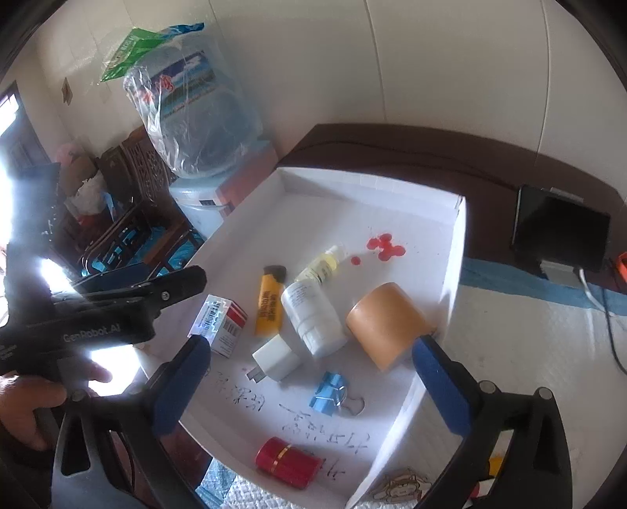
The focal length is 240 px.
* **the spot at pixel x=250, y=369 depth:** 0.19 m
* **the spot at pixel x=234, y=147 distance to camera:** 0.51 m
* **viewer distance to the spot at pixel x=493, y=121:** 0.34 m
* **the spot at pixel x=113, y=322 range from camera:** 0.08 m
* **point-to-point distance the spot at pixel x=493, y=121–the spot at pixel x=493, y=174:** 0.20 m
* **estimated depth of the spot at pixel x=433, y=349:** 0.09 m
